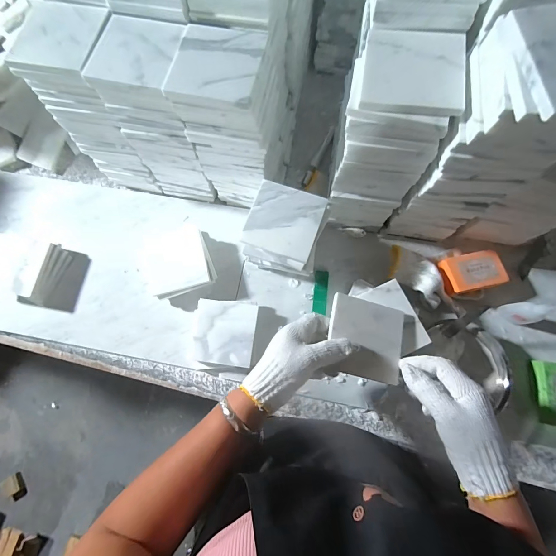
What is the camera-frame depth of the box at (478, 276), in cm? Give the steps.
Edge pixels: (443, 280), (503, 264)
Actual size across the line of sight ≈ 10.2 cm
Apparent size = √((503 − 443)² + (280 − 264)²) = 62 px
Focal length ≈ 290 px
Distance from the camera = focal length × actual size ÷ apparent size = 290 × 10.2 ÷ 62 = 47.7 cm
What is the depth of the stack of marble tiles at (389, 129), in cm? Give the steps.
Edge pixels: (415, 31), (376, 228)
Actual size across the line of sight ≈ 28.0 cm
Apparent size = √((415 − 376)² + (228 − 31)²) = 201 px
Distance from the camera = focal length × actual size ÷ apparent size = 290 × 28.0 ÷ 201 = 40.4 cm
